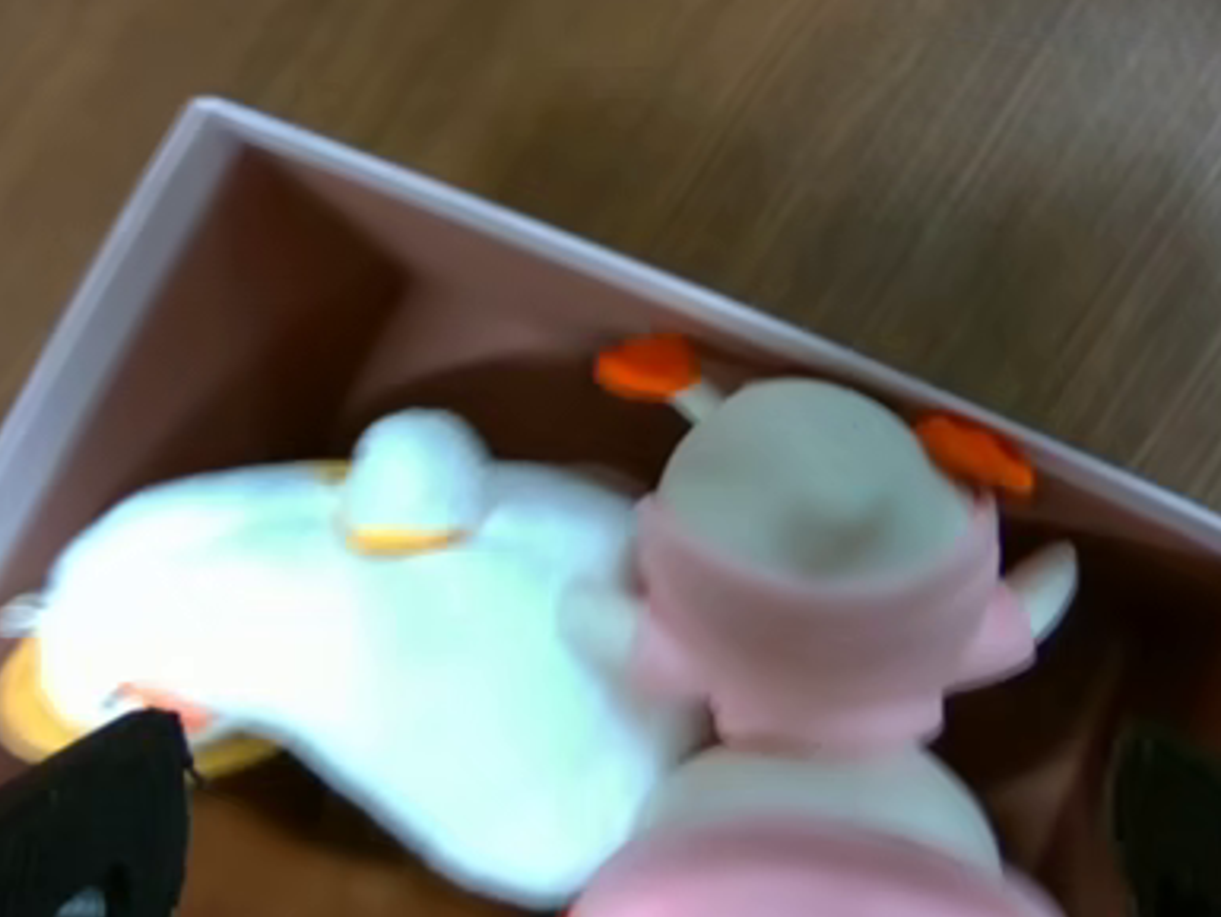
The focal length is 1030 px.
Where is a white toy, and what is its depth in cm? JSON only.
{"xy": [309, 604], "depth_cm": 16.7}
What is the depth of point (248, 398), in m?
0.213
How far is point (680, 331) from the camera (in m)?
0.171
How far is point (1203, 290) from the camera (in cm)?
22.7
